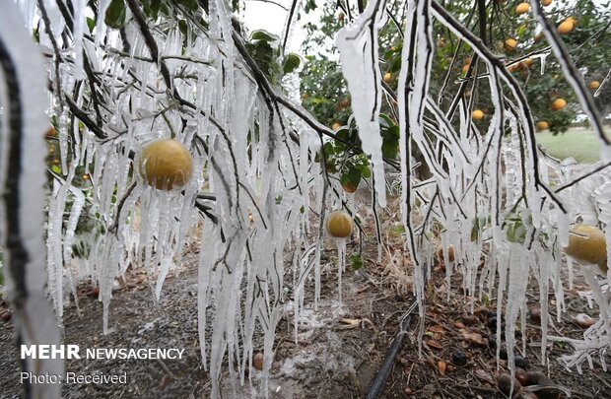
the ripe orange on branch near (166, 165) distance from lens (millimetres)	469
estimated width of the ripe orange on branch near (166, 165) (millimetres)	74
